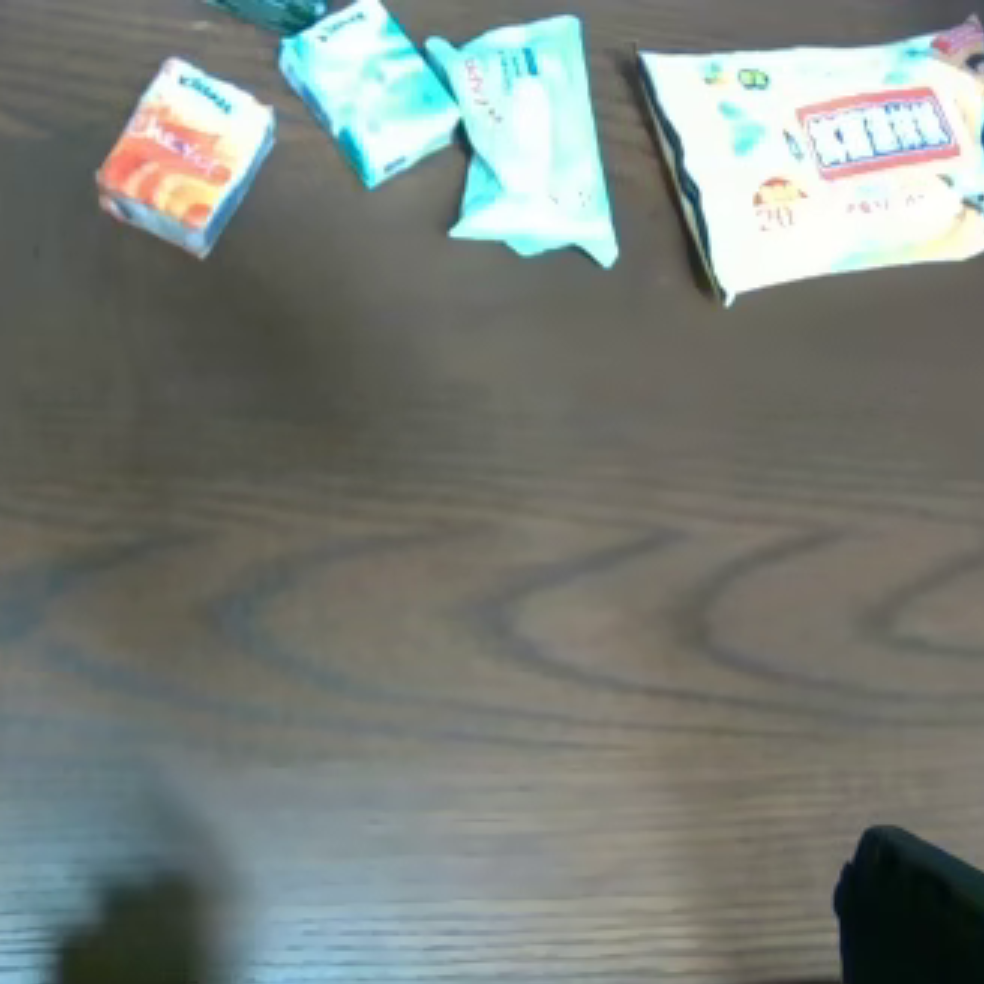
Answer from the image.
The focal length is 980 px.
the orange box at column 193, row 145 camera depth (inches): 16.4
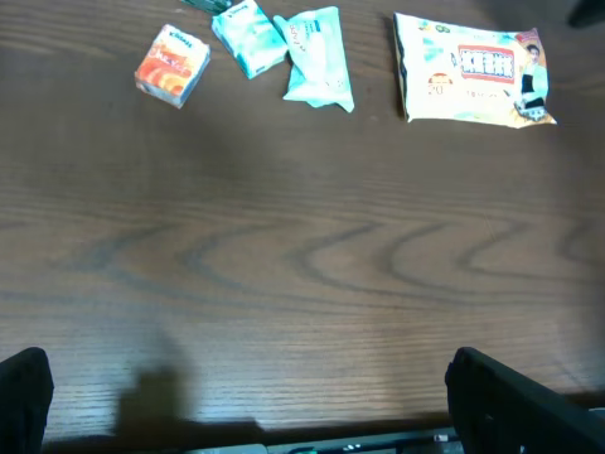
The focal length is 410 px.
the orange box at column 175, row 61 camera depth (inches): 16.5
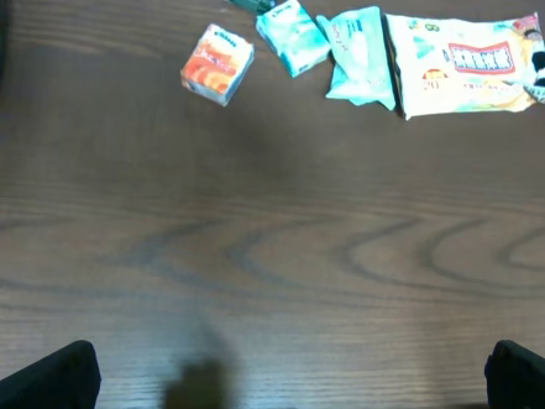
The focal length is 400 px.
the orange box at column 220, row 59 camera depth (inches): 16.4
